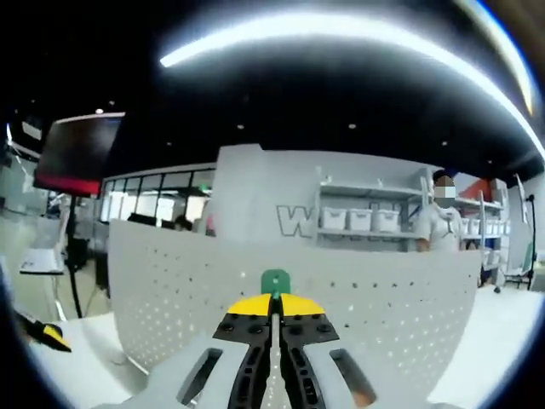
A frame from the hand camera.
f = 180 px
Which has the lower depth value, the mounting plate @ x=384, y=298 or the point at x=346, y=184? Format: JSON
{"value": "mounting plate @ x=384, y=298"}

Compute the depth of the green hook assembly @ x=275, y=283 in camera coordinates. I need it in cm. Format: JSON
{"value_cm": 14.2}

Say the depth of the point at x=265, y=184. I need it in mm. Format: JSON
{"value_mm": 2834}

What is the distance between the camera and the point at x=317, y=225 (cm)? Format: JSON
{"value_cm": 205.7}

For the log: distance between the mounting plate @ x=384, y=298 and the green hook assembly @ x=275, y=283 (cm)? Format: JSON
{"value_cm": 13.4}

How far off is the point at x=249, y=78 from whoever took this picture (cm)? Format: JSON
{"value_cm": 174.9}

